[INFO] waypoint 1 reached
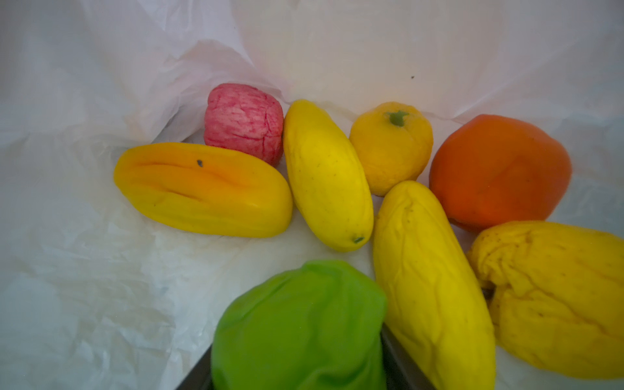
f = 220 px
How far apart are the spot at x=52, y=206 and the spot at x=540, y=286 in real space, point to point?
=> 30.0 cm.
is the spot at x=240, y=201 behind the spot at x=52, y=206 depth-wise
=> No.
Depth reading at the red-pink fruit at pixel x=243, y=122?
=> 15.6 cm.
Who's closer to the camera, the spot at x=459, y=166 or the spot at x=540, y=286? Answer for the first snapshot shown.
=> The spot at x=540, y=286.
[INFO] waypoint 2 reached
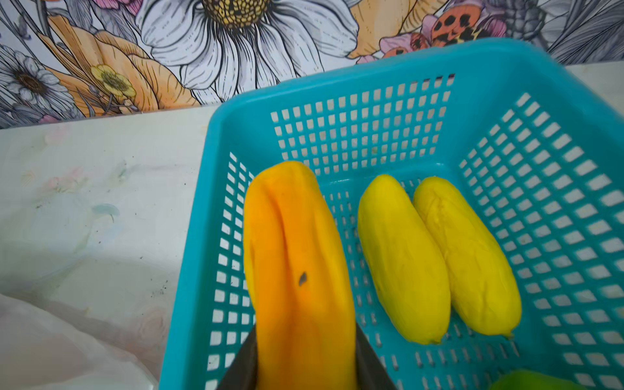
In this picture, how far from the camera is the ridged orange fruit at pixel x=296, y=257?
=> 8.7 cm.
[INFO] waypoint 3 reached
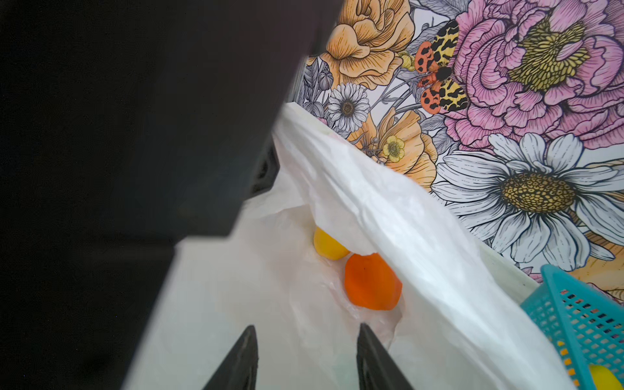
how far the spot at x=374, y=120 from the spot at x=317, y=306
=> 46.7 cm.
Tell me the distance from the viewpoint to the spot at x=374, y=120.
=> 56.9 cm.
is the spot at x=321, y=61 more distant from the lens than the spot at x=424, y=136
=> Yes.
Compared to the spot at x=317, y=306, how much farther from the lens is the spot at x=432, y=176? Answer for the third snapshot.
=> 26.1 cm.
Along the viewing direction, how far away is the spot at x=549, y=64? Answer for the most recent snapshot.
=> 36.0 cm.
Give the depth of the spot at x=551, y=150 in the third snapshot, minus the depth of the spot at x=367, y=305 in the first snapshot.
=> 32.0 cm.
